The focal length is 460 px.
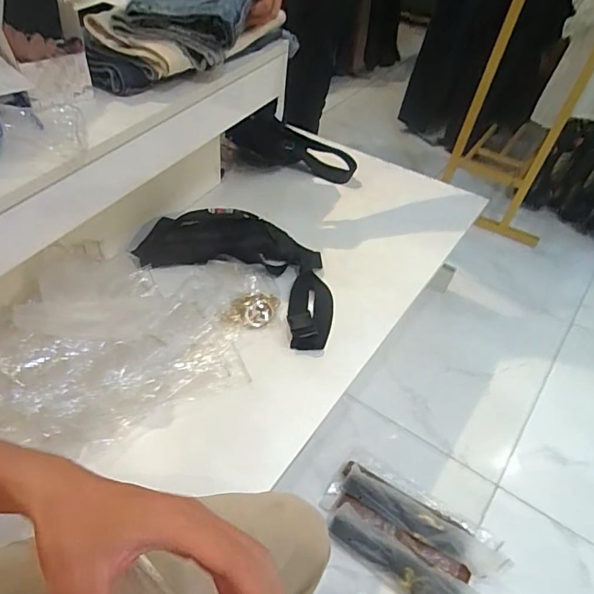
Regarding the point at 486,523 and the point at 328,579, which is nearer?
the point at 328,579

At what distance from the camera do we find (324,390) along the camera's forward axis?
745 millimetres

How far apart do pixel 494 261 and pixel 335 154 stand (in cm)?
63.2

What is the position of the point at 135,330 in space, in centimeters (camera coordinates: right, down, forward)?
(-27.8, 5.8, 75.8)

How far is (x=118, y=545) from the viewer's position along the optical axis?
215mm

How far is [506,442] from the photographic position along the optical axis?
3.548ft

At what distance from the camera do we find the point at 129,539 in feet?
0.71

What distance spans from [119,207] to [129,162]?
0.587ft

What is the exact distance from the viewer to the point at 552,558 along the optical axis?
0.91 m

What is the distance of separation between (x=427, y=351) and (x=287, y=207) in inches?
20.66

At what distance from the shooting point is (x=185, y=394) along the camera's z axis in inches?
27.53

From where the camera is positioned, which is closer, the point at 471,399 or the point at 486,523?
the point at 486,523

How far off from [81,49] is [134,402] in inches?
20.59

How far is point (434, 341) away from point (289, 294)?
0.54m

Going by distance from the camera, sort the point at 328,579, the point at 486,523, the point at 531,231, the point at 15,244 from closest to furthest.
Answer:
1. the point at 15,244
2. the point at 328,579
3. the point at 486,523
4. the point at 531,231

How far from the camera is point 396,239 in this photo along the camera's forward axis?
3.480 feet

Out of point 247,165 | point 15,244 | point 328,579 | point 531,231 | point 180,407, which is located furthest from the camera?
point 531,231

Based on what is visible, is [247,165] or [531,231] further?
[531,231]

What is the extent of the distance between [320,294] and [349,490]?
40.0 centimetres

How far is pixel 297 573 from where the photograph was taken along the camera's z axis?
1.601ft

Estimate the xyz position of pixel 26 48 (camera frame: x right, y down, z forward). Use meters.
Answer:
(-0.374, -0.339, 0.634)

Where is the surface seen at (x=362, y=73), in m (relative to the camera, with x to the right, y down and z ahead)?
(0.328, -1.179, 2.688)

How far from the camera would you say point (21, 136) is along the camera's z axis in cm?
59.4
